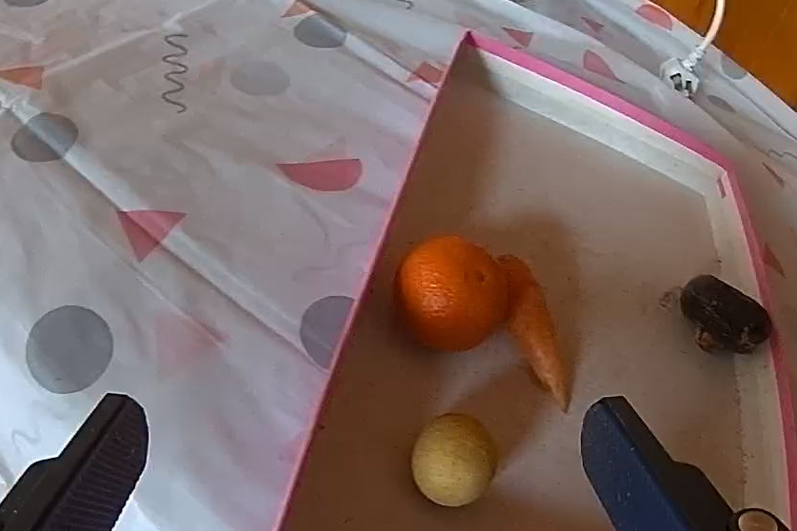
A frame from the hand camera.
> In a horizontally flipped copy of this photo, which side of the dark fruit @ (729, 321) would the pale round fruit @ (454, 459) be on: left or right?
right
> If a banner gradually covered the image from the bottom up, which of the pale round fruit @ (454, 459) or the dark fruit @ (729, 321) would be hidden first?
the pale round fruit
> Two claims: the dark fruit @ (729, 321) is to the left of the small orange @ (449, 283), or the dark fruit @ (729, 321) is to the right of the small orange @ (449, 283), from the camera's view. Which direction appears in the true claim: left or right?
right
